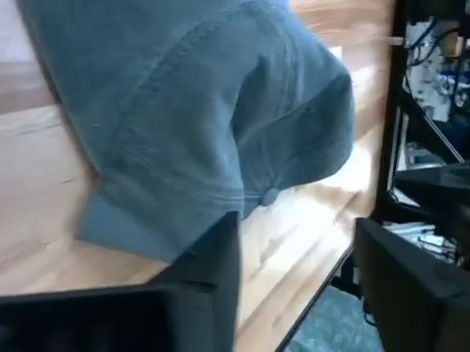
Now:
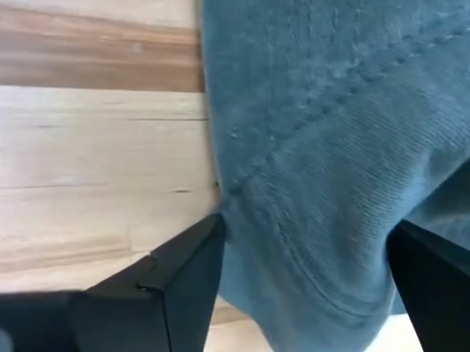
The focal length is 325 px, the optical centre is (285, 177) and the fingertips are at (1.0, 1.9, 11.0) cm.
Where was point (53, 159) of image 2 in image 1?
out of view
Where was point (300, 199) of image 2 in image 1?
[163, 145]
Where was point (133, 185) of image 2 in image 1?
[27, 189]
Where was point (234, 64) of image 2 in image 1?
[80, 76]
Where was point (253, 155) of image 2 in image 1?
[118, 132]
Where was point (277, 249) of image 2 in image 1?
[160, 183]
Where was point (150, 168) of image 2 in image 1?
[36, 170]
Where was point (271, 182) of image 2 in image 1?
[139, 145]
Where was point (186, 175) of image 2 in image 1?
[65, 168]
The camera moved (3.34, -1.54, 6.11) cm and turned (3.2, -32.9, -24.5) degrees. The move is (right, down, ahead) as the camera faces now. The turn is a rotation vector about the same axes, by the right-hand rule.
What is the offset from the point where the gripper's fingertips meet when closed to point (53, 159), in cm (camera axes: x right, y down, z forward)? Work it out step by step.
Same point in image 1: out of view, so can't triangulate
Estimated depth ≈ 9.0 cm
Right of the camera = (x - centre x) × depth / focal length = (53 - 285) × 9.0 / 325 = -6.4 cm
Down from the camera = (y - centre y) × depth / focal length = (159 - 177) × 9.0 / 325 = -0.5 cm
From the fingertips = (right, down, depth) - fingertips = (-6.4, -0.5, 9.0) - (1.0, 1.9, 11.0) = (-7.4, -2.4, -2.0) cm
Between the fingers? no
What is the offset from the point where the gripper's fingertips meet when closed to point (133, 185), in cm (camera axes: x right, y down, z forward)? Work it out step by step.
Same point in image 1: (27, 189)
Lens distortion: small
Corrected for the turn = (27, 189) rotated by (-3.2, 32.9, 24.5) degrees = (260, 152)
Shift in x = 260 - 133 = 127 px
Pixels from centre = 260 - 285 = -25 px
Depth = (focal length × move right - pixels from centre × move ahead) / shift = (325 × 3.34 - (-25) × 6.11) / 127 = (1085.5 - (-152.75)) / 127 = 1238.25 / 127 = 9.8 cm
Right of the camera = (x - centre x) × depth / focal length = (133 - 285) × 9.8 / 325 = -4.6 cm
Down from the camera = (y - centre y) × depth / focal length = (185 - 177) × 9.8 / 325 = 0.2 cm
From the fingertips = (right, down, depth) - fingertips = (-4.6, 0.2, 9.8) - (1.0, 1.9, 11.0) = (-5.6, -1.7, -1.2) cm
Between the fingers? no
